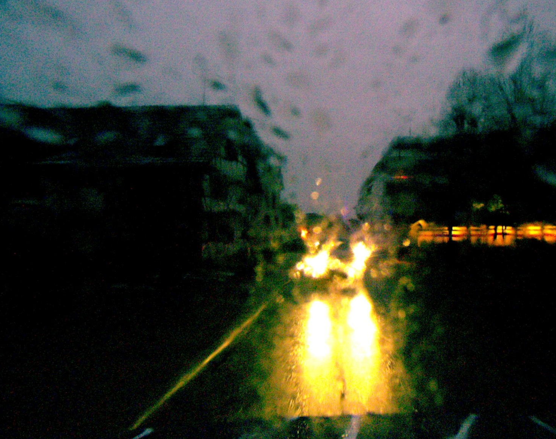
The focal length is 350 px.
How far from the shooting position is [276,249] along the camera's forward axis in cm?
2915

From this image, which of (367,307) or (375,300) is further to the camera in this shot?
(375,300)

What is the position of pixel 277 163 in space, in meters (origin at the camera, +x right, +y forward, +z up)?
(0.05, 31.45, 4.86)

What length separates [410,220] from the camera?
36879 mm

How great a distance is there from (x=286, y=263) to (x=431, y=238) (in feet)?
71.7

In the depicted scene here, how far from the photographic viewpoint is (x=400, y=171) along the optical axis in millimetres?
38875

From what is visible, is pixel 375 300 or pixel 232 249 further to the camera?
pixel 232 249

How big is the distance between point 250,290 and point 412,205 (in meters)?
31.8

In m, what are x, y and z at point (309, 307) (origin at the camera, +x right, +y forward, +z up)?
(0.76, 8.47, -2.17)

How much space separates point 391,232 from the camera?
38.8 metres

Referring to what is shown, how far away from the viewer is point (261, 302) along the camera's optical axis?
955 cm

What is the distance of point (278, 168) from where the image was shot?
3162 centimetres

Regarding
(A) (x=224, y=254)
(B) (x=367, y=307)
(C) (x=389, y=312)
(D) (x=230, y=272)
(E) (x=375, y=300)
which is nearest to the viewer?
(C) (x=389, y=312)

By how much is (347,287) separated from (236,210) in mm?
11407

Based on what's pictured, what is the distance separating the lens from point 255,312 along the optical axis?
831 cm

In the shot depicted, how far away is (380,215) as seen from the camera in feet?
139

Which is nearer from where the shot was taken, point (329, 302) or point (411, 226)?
point (329, 302)

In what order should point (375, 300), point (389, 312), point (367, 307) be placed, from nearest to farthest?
1. point (389, 312)
2. point (367, 307)
3. point (375, 300)

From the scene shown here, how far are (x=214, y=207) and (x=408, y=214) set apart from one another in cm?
2702

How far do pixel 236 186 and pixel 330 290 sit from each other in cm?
1214

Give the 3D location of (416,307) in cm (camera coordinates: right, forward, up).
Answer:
(327, 772, -209)

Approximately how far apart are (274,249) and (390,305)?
21235 millimetres

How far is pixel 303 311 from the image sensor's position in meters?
8.06
